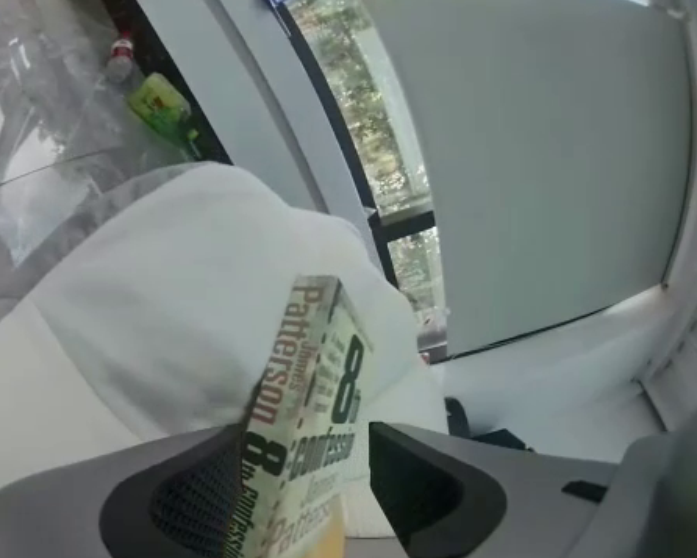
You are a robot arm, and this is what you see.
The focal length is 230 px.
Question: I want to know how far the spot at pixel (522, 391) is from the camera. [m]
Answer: 1.25 metres

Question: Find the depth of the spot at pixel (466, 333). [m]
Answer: 1.26 metres

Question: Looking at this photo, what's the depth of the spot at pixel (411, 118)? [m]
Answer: 0.73 metres

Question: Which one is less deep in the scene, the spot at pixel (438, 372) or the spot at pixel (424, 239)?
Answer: the spot at pixel (424, 239)

